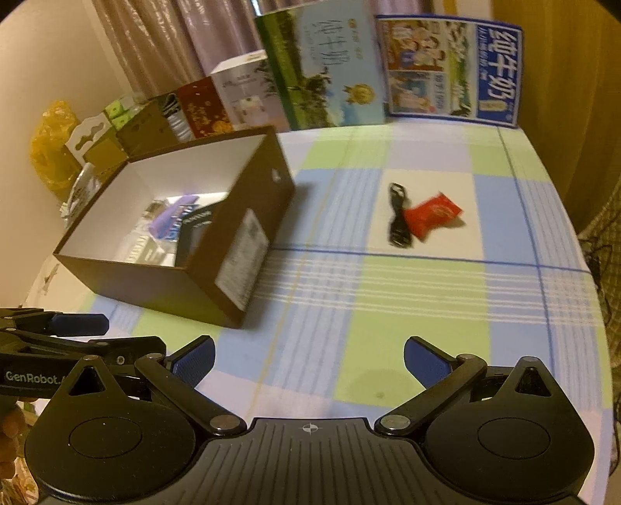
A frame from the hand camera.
Which is closer to the camera if you compare the spot at (73, 324) and the spot at (169, 176)?
the spot at (73, 324)

How much is the distance from the spot at (486, 213) to the spot at (73, 324)? No need to be exact.
48 cm

What is the true 3D distance from the spot at (245, 77) to the spot at (548, 236)? No need to be exact.
60 cm

Say which is more distant from the camera: the spot at (104, 92) or the spot at (548, 236).
the spot at (104, 92)

So which is further, the spot at (245, 77) or the spot at (202, 108)?
the spot at (202, 108)

